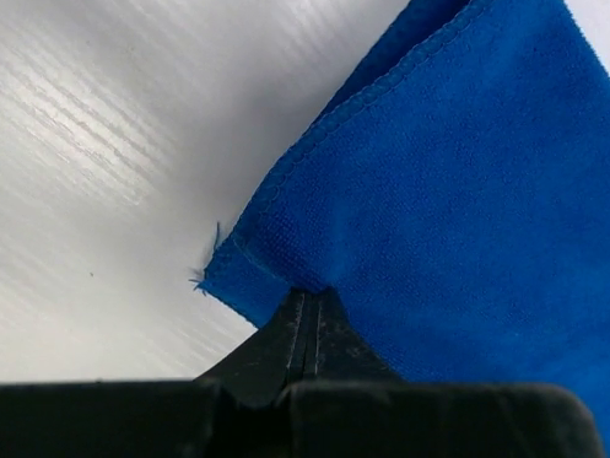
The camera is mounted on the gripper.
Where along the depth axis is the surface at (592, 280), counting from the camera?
Roughly 7.4 in from the viewpoint.
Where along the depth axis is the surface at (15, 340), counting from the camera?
Roughly 6.5 in from the viewpoint.
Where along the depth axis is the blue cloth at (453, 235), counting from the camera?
Roughly 6.5 in from the viewpoint.
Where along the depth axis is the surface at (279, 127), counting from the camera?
Roughly 5.9 in from the viewpoint.
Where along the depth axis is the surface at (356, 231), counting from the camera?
Roughly 6.1 in from the viewpoint.
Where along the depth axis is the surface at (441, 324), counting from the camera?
Roughly 7.2 in from the viewpoint.
